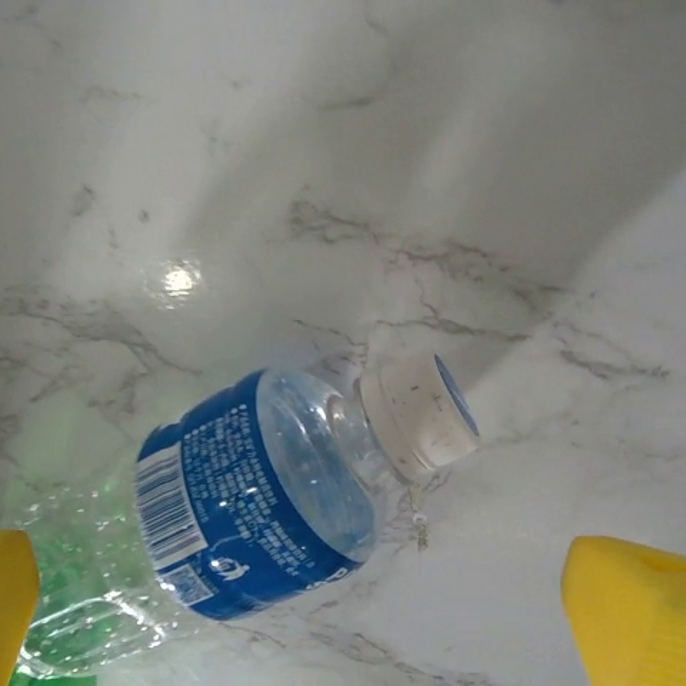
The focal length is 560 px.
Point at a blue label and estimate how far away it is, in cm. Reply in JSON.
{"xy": [229, 542], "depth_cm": 14.0}
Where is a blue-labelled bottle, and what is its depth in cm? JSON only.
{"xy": [250, 503], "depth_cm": 13.8}
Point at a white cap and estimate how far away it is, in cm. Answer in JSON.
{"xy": [416, 408], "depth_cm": 13.9}
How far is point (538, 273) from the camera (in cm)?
16.9
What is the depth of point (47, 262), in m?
0.219
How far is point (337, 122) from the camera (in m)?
0.179
